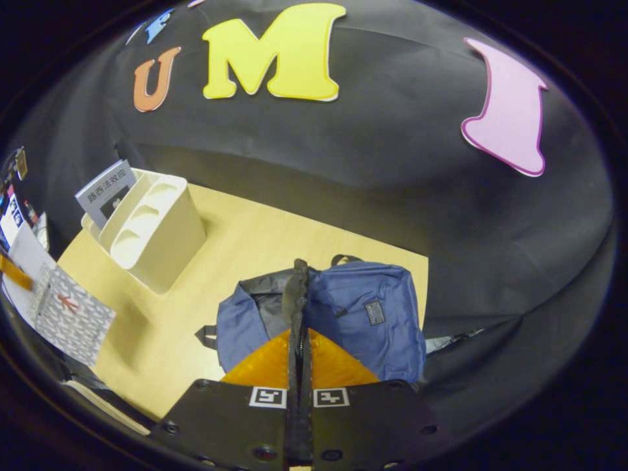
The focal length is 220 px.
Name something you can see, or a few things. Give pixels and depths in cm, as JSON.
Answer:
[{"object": "schoolbag", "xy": [366, 314], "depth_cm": 35.5}, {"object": "bookshelf", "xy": [157, 229], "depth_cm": 32.8}]

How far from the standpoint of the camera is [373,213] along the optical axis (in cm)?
47.6

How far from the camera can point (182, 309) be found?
0.388m

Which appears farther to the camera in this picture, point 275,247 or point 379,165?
point 275,247

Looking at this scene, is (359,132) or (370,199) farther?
(370,199)

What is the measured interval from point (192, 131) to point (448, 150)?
0.634 metres

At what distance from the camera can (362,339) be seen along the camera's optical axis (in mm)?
327

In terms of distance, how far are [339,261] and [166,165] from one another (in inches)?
28.61

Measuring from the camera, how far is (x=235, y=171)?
0.553 m

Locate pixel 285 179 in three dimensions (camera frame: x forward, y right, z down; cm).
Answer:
(50.5, -6.6, -15.6)

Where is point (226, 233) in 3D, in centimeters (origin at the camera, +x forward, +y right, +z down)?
(54.5, -23.4, -1.1)

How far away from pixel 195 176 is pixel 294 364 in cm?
74.9

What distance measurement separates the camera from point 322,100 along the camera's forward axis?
33.2 centimetres

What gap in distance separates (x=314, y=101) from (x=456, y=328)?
0.817 m

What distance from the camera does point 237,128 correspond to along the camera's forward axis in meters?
0.439

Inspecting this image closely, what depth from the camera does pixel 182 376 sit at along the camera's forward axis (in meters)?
0.284

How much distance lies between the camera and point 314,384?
0.071 meters
